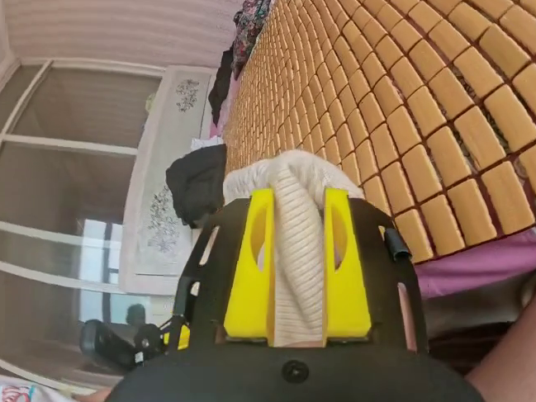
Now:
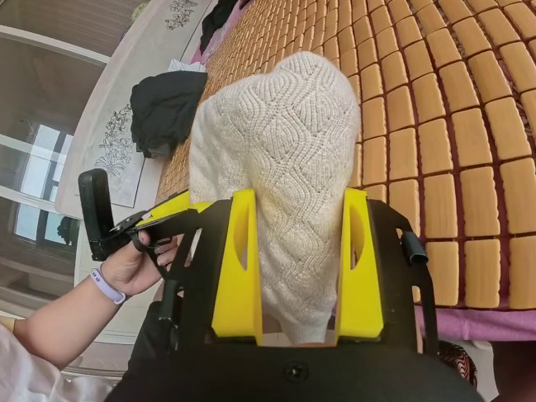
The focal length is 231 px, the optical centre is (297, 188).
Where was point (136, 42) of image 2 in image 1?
[157, 131]
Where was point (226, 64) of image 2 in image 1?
[237, 133]
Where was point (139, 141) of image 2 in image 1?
[184, 216]
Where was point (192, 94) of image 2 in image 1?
[218, 165]
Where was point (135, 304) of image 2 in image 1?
hidden
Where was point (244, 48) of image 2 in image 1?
[246, 117]
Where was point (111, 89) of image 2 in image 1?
[147, 176]
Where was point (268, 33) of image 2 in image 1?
[260, 101]
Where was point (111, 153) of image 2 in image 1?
[161, 232]
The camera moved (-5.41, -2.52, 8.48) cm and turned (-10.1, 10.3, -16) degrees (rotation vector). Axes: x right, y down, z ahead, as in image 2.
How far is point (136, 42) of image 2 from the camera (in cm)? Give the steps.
In image 1: (157, 131)
Lens distortion: too large to triangulate
Depth by eye ≈ 113.6 cm
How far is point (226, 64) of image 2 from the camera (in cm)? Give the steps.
In image 1: (237, 133)
Lens distortion: too large to triangulate
Depth by eye ≈ 64.1 cm
